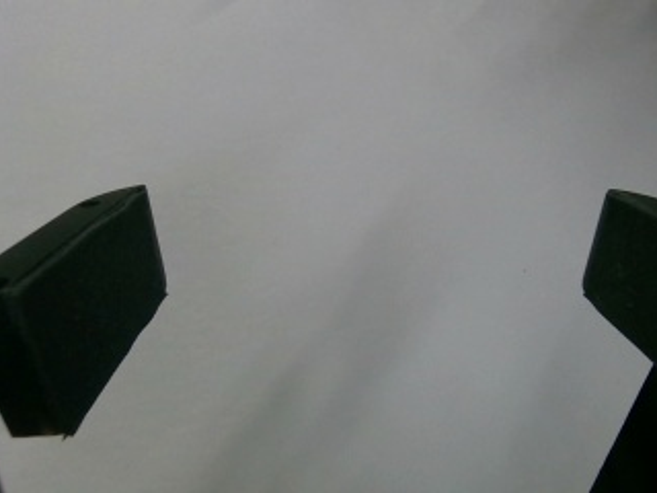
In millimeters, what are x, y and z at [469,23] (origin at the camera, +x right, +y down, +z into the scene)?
(80, -127, 249)

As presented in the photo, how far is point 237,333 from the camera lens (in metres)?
0.172

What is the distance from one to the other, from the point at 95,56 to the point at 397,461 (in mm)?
239

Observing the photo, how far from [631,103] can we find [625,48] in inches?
1.64

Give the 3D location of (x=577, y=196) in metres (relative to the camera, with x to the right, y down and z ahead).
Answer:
(0.116, -0.023, 0.200)

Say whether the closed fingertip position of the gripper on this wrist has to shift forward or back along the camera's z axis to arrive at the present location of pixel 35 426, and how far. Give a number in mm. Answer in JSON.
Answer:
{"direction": "back", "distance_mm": 49}

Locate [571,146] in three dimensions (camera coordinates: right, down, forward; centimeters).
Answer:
(12.0, -4.9, 21.3)

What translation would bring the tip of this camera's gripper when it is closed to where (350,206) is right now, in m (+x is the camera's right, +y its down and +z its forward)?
(0.000, -0.013, 0.090)

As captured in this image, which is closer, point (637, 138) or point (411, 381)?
point (411, 381)

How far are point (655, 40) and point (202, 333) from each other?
290 millimetres

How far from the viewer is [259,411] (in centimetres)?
16.0

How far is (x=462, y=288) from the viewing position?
18.1 cm

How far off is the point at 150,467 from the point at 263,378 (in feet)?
0.151

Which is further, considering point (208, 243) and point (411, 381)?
point (208, 243)

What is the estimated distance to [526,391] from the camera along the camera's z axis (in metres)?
0.163

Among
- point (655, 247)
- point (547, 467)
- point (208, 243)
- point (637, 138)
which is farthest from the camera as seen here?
point (637, 138)

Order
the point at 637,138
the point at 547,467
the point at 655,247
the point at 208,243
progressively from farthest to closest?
the point at 637,138 → the point at 208,243 → the point at 547,467 → the point at 655,247

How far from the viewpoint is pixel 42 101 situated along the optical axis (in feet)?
0.726

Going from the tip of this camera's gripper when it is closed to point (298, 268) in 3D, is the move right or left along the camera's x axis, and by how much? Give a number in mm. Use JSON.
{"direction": "left", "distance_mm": 22}

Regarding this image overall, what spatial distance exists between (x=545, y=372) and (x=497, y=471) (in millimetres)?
41

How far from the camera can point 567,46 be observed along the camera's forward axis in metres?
0.242

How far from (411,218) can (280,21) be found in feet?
0.458

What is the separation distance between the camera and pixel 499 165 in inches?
8.18

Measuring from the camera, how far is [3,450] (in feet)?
0.506

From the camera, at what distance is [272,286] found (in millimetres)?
181

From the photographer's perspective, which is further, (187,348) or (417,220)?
(417,220)

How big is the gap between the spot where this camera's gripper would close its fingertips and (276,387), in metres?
0.085
